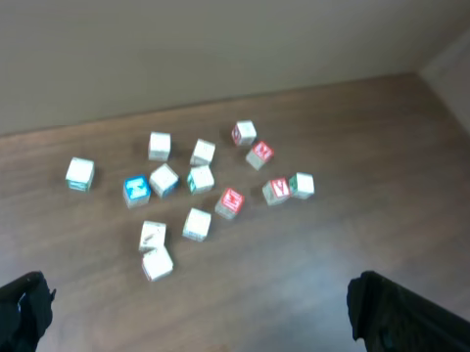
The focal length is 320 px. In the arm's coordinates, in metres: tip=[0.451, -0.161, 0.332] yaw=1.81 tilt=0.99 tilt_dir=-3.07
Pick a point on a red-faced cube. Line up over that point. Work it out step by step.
Red-faced cube: at (276, 191)
Spot straight below the gripper: (133, 338)
Gap right in the image ≈ 0.198 m
Gap up in the image ≈ 0.212 m
Image right, in the arm's axes = (cos(yaw), sin(yaw)) = (cos(1.81), sin(1.81)) = (-0.237, 0.972)
Image up, in the arm's axes = (-sin(yaw), cos(yaw)) = (-0.972, -0.237)
Move = gap right × image right + gap up × image up = 0.198 × (-0.237, 0.972) + 0.212 × (-0.972, -0.237) = (-0.253, 0.142) m
New position = tip + move = (0.451, -0.161) + (-0.253, 0.142) = (0.198, -0.019) m
Length of the move = √((-0.253)² + 0.142²) = 0.290 m
Lined up before the move (within 0.02 m)? 0.290 ≥ 0.02, so no
